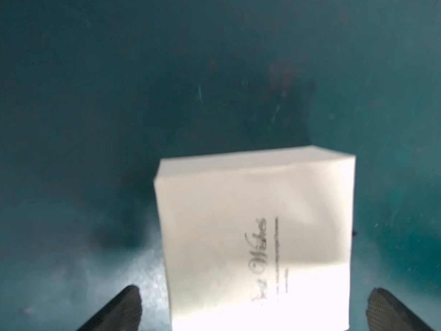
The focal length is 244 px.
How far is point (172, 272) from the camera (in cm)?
7.9
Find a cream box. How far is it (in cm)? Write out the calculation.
Location: (249, 219)
Edge pixels: (165, 274), (351, 257)
Apparent size = sqrt((351 - 165)^2 + (274 - 257)^2) = 187 px
True size: about 7.0 cm
Depth = focal length * true size / apparent size = 244 * 7.0 / 187 = 9.1 cm
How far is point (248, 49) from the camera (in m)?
0.12
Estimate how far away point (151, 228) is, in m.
0.11
